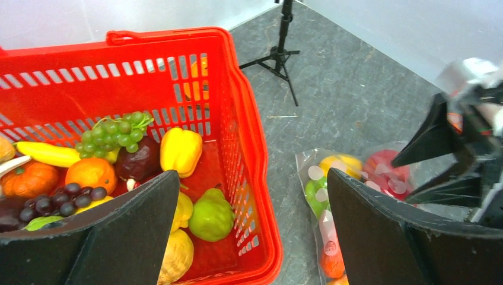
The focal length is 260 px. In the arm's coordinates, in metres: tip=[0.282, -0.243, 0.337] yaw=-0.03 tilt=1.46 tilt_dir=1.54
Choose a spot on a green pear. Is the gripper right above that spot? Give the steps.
Green pear: at (212, 214)
Where the gripper would land: (249, 237)
Gap right in the image ≈ -0.055 m
Gap up in the image ≈ 0.053 m
Image right, in the arm's axes = (cos(yaw), sin(yaw)) = (cos(-0.03), sin(-0.03)) = (1.000, -0.030)
Image up, in the arm's axes = (-sin(yaw), cos(yaw)) = (0.030, 1.000)
Move = gap right × image right + gap up × image up = -0.055 × (1.000, -0.030) + 0.053 × (0.030, 1.000) = (-0.053, 0.055) m
New position = tip + move = (0.282, -0.243) + (-0.053, 0.055) = (0.229, -0.188) m
Distance to move = √((-0.053)² + 0.055²) = 0.076 m
Lined up (within 0.02 m)? 0.076 ≥ 0.02, so no
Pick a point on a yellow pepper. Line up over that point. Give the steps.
Yellow pepper: at (181, 149)
Where the gripper would land: (249, 237)
Gap right in the image ≈ -0.116 m
Gap up in the image ≈ 0.166 m
Image right, in the arm's axes = (cos(yaw), sin(yaw)) = (cos(-0.03), sin(-0.03)) = (1.000, -0.030)
Image up, in the arm's axes = (-sin(yaw), cos(yaw)) = (0.030, 1.000)
Move = gap right × image right + gap up × image up = -0.116 × (1.000, -0.030) + 0.166 × (0.030, 1.000) = (-0.111, 0.169) m
New position = tip + move = (0.282, -0.243) + (-0.111, 0.169) = (0.171, -0.074) m
Distance to move = √((-0.111)² + 0.169²) = 0.202 m
Lined up already (within 0.02 m)? 0.202 ≥ 0.02, so no
